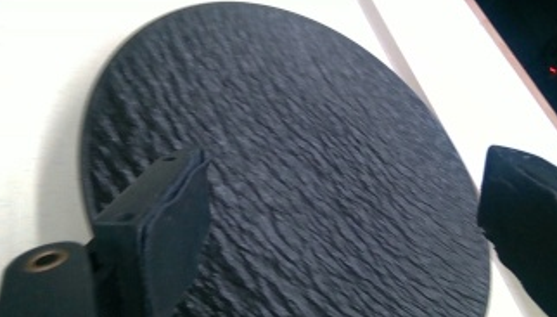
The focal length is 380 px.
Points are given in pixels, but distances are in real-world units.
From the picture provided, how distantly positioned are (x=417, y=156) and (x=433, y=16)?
251 millimetres

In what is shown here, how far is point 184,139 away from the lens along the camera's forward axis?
0.523 ft

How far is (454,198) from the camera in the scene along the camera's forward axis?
0.21m

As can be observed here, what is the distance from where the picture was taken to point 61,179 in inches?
5.79

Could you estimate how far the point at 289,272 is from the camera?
0.15 metres

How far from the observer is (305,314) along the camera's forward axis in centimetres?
14.6

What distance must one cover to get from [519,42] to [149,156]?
1.60m

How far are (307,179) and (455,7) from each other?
389mm

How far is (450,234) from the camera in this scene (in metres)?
0.20

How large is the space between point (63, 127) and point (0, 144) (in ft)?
0.07

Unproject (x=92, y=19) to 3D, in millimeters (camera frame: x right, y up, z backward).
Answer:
(-91, 68, -189)

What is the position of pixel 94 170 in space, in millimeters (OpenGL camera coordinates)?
(-61, -4, -131)

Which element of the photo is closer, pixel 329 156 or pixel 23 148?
pixel 23 148

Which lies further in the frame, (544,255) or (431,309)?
(431,309)

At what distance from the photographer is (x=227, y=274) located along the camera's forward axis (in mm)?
141

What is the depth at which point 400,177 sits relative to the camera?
0.21m

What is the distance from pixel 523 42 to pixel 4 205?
163.7cm

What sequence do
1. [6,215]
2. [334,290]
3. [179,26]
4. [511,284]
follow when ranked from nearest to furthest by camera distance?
[6,215] → [334,290] → [179,26] → [511,284]

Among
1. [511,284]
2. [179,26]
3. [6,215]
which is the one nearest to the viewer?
[6,215]

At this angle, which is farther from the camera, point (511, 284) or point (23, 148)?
point (511, 284)

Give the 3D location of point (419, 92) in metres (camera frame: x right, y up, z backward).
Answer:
(0.108, 0.050, -0.277)

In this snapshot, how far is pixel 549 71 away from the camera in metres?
1.53

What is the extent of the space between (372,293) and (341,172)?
0.203 feet
